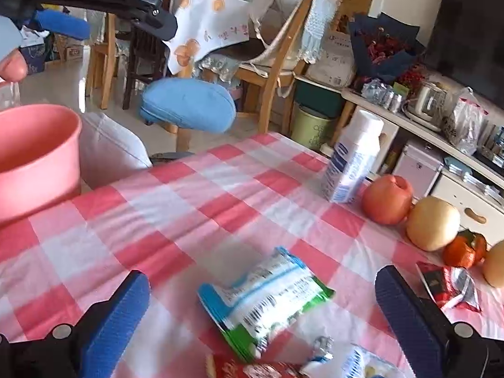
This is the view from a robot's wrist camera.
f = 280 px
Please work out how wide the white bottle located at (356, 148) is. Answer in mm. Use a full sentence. Side to side, the width of the white bottle located at (356, 148) is about 57 mm.
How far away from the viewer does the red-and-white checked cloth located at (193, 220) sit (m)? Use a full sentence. The camera is separated from the red-and-white checked cloth located at (193, 220) by 0.302 m.
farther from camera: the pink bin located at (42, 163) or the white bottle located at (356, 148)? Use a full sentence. Between the pink bin located at (42, 163) and the white bottle located at (356, 148), the more distant from the lens is the white bottle.
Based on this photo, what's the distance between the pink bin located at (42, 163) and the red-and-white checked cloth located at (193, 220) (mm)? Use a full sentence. From the pink bin located at (42, 163) to the red-and-white checked cloth located at (193, 220) it is 183 mm.
